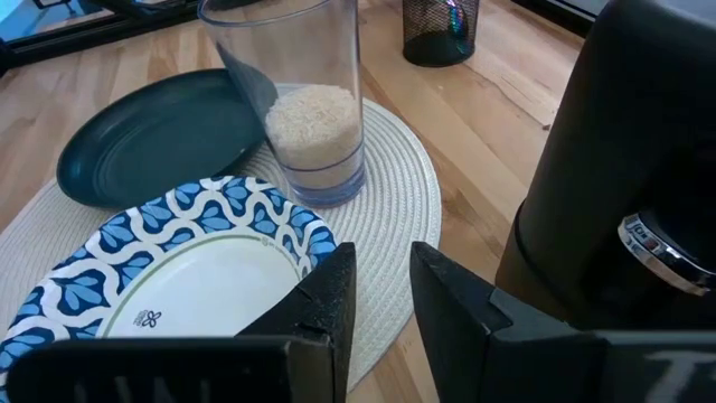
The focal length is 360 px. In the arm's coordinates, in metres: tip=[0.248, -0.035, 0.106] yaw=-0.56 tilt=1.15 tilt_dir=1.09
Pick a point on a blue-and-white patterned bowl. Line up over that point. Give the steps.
Blue-and-white patterned bowl: at (217, 207)
Going straight down, the gripper lands at: (414, 388)
Error right in the image ≈ -0.125 m
Error up in the image ≈ 0.113 m
Image right, in the arm's axes = (cos(yaw), sin(yaw)) = (cos(-0.56), sin(-0.56)) = (0.847, -0.531)
Image up, in the arm's axes = (-sin(yaw), cos(yaw)) = (0.531, 0.847)
Move = error right × image right + error up × image up = -0.125 × (0.847, -0.531) + 0.113 × (0.531, 0.847) = (-0.046, 0.162) m
New position = tip + move = (0.248, -0.035) + (-0.046, 0.162) = (0.202, 0.127) m
Distance to move = √((-0.046)² + 0.162²) = 0.168 m
Lined up to begin with (within 0.02 m)? 0.168 ≥ 0.02, so no
